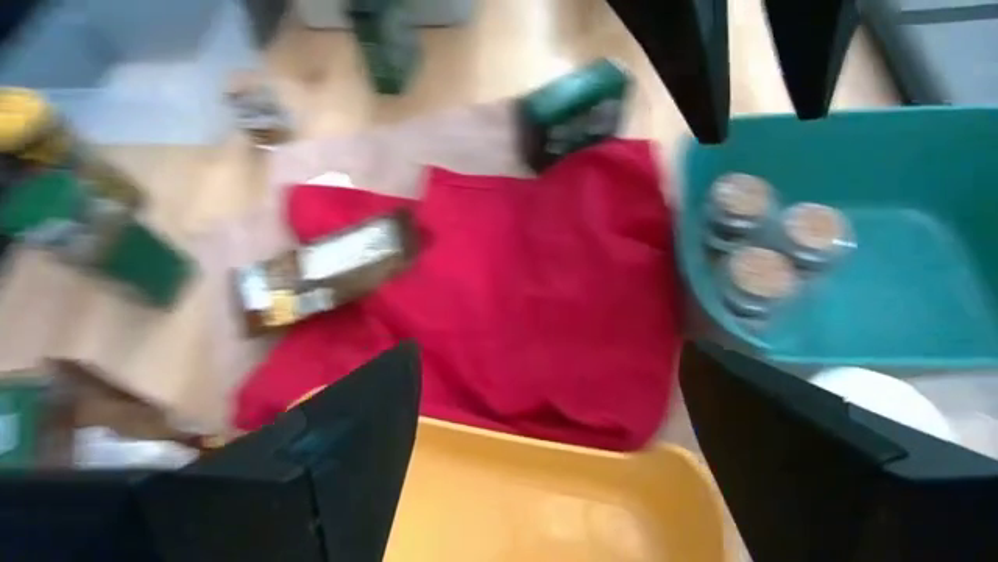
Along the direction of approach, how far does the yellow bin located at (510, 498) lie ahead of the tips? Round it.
0.13 m.

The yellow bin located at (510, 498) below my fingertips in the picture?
Yes.

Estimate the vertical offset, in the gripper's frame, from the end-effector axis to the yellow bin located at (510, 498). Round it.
0.16 m down.

